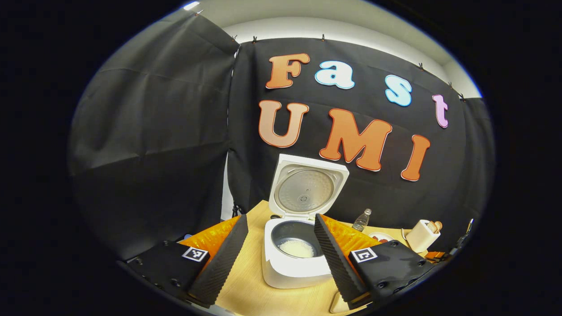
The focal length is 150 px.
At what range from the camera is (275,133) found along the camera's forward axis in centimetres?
86.1

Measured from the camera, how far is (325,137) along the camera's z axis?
0.741m

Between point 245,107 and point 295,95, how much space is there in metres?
0.364

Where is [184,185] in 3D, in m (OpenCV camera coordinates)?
(-0.541, 0.172, 0.653)

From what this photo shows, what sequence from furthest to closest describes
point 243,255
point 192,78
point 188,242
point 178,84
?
1. point 192,78
2. point 178,84
3. point 243,255
4. point 188,242

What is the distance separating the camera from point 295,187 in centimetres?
44.0

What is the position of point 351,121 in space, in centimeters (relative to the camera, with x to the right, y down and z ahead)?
(37.7, -22.0, 67.0)

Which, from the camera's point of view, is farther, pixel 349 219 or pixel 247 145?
pixel 247 145

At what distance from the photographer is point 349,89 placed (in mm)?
649

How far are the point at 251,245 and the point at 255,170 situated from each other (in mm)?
632

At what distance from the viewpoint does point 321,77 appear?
2.261 ft

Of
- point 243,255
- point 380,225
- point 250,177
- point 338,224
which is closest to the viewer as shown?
point 338,224

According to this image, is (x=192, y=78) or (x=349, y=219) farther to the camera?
(x=349, y=219)

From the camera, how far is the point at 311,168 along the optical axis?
0.411 metres

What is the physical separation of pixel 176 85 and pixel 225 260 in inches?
31.30

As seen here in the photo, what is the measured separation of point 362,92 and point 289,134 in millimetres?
522

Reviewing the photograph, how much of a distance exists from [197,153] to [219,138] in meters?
0.221

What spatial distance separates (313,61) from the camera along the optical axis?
26.85 inches

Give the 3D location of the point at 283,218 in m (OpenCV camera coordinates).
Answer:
(0.011, 0.249, 0.475)

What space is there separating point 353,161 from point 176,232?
1166 millimetres

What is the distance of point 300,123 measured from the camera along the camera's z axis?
782mm

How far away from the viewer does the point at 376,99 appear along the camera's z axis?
60.2 centimetres

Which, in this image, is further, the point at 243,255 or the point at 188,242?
the point at 243,255
